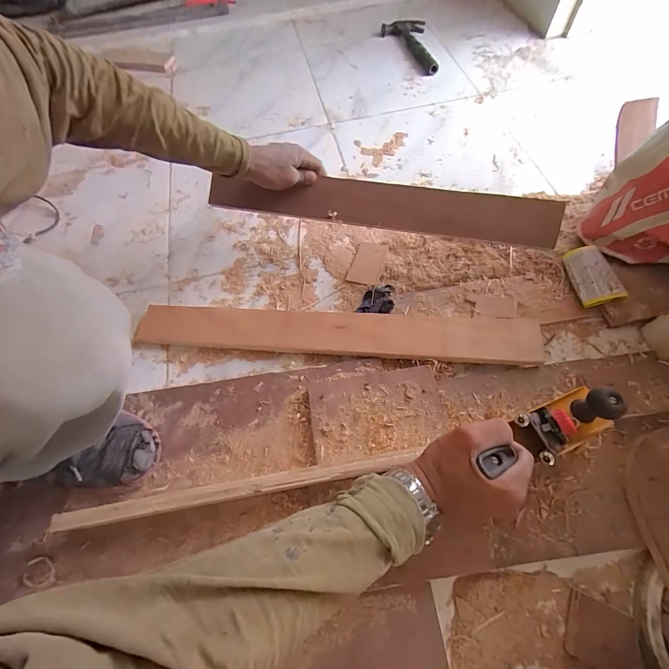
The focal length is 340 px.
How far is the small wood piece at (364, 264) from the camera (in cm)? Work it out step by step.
Edge pixels: (375, 243), (360, 284)
True size ≈ 8.4 cm
Size in pixels = √((375 - 360)² + (284 - 243)²) = 44 px
Depth = focal length · true size / size in pixels = 340 · 8.4 / 44 = 64.9 cm
